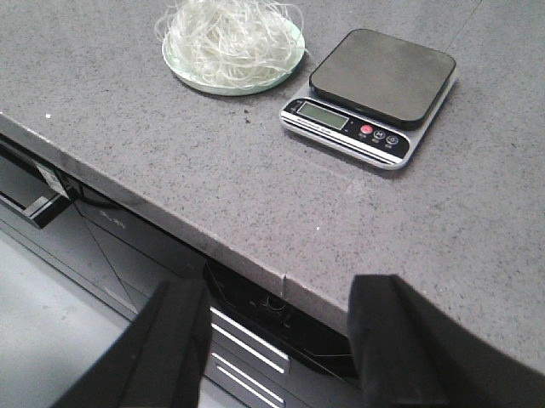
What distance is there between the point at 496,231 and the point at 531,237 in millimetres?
31

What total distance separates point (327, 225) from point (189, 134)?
19.0cm

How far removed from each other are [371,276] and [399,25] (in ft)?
1.95

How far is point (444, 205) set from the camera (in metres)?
0.41

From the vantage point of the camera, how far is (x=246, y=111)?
1.629 feet

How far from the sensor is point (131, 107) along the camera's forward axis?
499mm

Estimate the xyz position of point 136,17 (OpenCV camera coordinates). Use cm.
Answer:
(-19.7, -26.2, 62.6)

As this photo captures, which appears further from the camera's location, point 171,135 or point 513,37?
point 513,37

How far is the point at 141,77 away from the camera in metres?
0.54

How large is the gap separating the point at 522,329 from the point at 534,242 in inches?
3.57

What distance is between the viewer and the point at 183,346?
8.5 centimetres

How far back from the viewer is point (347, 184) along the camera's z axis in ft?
1.40

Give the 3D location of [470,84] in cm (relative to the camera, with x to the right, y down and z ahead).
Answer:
(25.2, -13.8, 53.1)

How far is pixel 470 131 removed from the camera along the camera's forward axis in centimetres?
47.8

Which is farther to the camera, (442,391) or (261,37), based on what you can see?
(261,37)

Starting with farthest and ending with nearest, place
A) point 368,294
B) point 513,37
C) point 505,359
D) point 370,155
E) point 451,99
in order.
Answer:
point 513,37, point 451,99, point 370,155, point 368,294, point 505,359

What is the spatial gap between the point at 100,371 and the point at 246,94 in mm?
461

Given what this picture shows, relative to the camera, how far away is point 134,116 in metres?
0.49

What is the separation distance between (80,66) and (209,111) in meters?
0.20

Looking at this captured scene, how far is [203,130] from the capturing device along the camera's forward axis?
0.48 m

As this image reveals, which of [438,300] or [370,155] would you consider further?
[370,155]

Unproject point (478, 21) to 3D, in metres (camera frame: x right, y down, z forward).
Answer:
(0.309, -0.256, 0.627)

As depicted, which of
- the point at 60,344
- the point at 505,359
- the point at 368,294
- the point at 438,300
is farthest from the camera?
the point at 60,344
